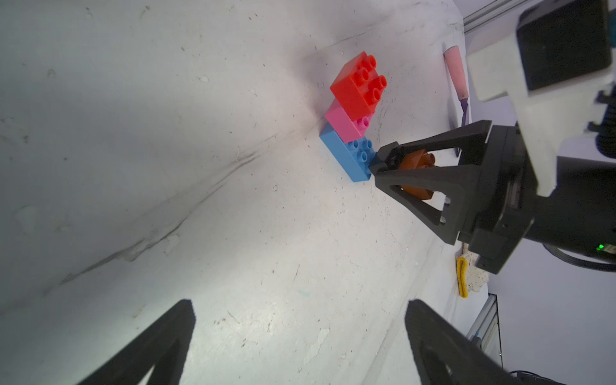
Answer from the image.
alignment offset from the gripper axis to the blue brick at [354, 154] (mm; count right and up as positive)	(48, 24)
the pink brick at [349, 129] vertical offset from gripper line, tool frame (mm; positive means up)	49
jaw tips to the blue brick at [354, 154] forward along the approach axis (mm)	134
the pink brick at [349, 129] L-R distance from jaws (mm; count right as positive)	38
